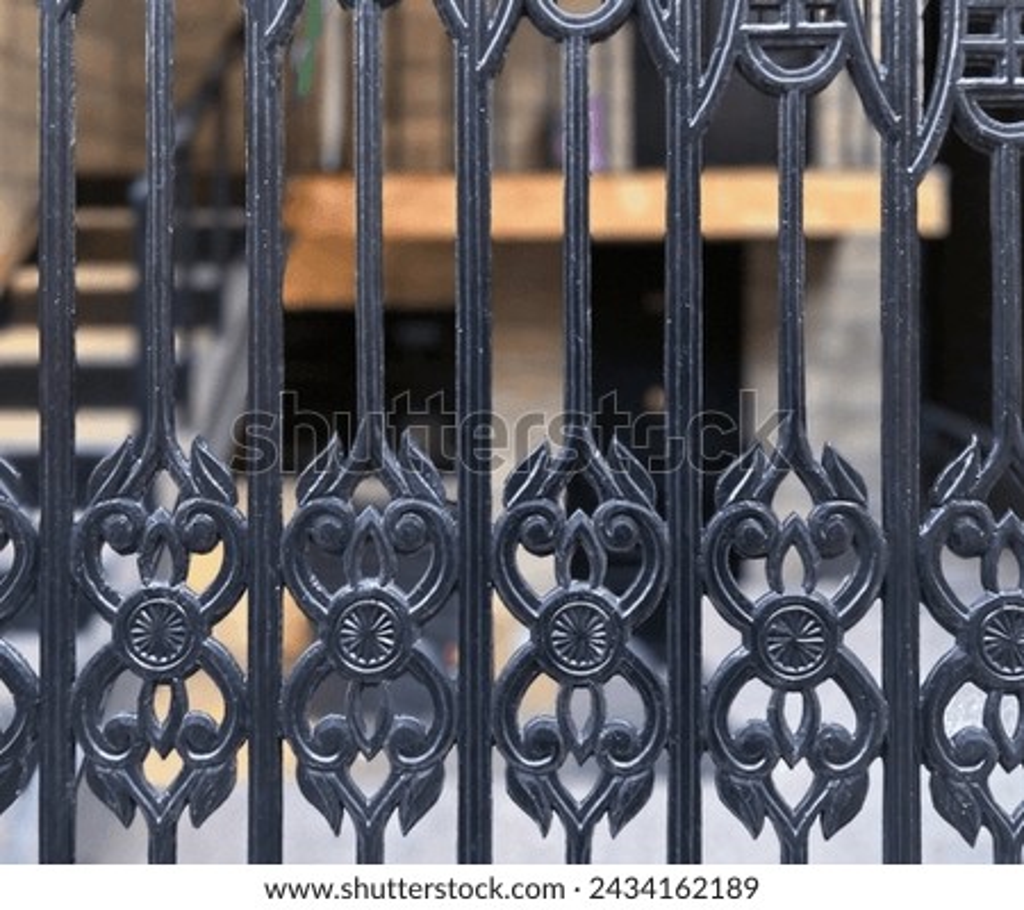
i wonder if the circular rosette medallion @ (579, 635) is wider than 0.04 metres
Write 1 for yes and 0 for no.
1
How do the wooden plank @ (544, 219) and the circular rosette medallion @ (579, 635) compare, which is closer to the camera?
The circular rosette medallion, by the look of it.
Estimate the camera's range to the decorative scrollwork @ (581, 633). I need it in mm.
The decorative scrollwork @ (581, 633) sits about 1361 millimetres away.
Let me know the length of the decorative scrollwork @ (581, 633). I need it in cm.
29.8 centimetres.
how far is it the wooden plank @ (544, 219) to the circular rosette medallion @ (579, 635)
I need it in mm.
Close to 3030 millimetres.
